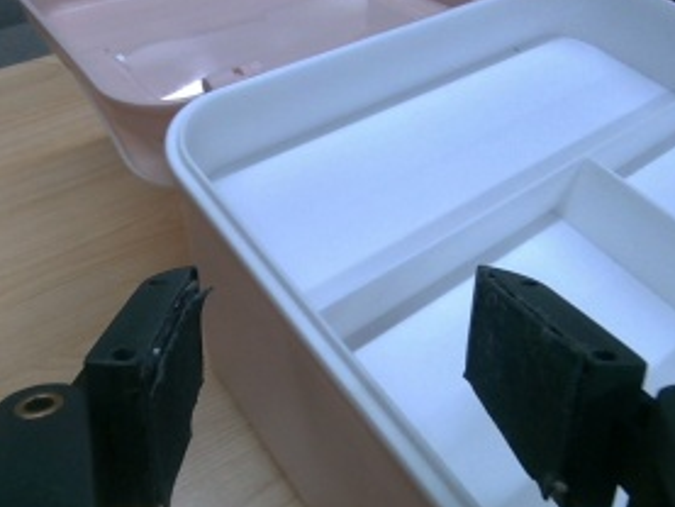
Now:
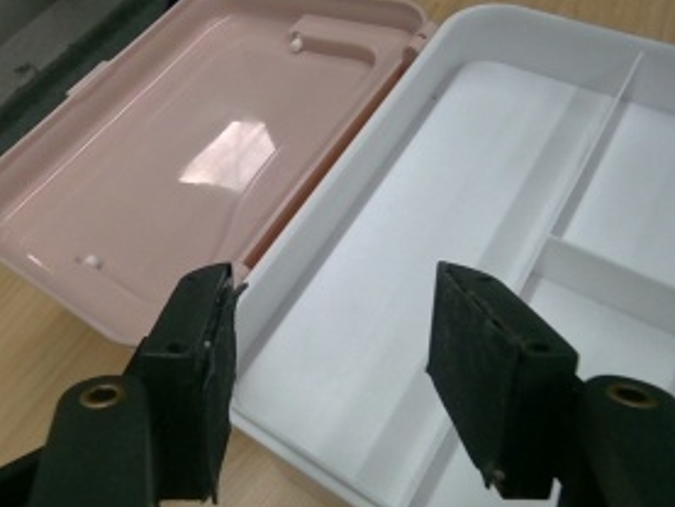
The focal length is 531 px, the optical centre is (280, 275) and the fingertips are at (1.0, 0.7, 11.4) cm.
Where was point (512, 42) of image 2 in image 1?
[617, 26]
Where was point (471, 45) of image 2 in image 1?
[575, 14]
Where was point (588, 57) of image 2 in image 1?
out of view
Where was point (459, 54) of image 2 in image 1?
[557, 21]
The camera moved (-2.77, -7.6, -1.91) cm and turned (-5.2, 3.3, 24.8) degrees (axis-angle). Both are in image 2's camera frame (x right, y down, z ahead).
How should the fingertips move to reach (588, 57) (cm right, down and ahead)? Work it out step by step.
Match in image 1: out of view, so can't triangulate
Estimated depth ≈ 23.1 cm
Right of the camera ≈ 13.5 cm
Down from the camera ≈ -9.6 cm
Offset = (right, down, depth) - fingertips = (13.5, -9.6, 23.1) - (1.0, 0.7, 11.4) = (12.5, -10.3, 11.7) cm
Is that point where the fingertips would close? no
